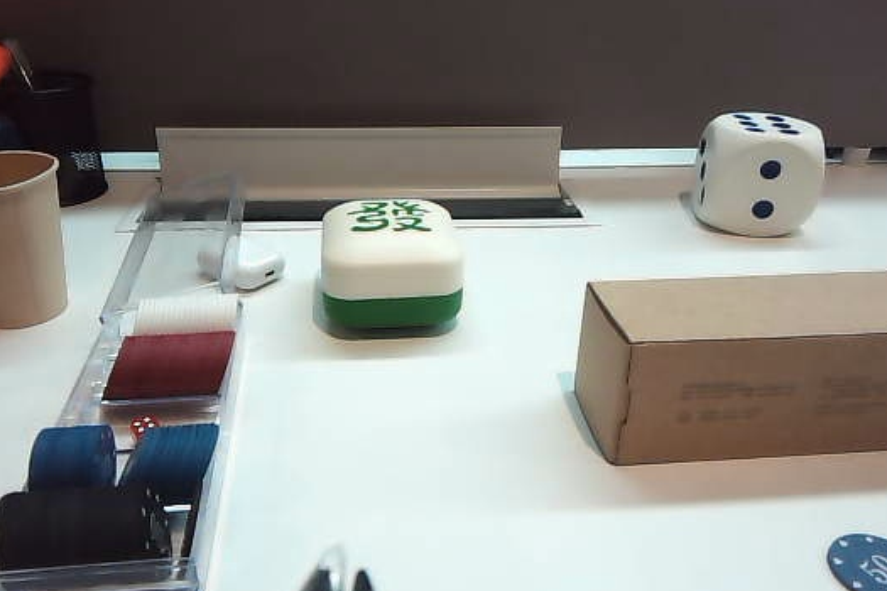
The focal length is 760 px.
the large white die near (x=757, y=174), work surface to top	0.08 metres
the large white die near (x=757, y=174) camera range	0.59 metres
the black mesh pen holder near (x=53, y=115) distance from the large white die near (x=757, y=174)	0.56 metres
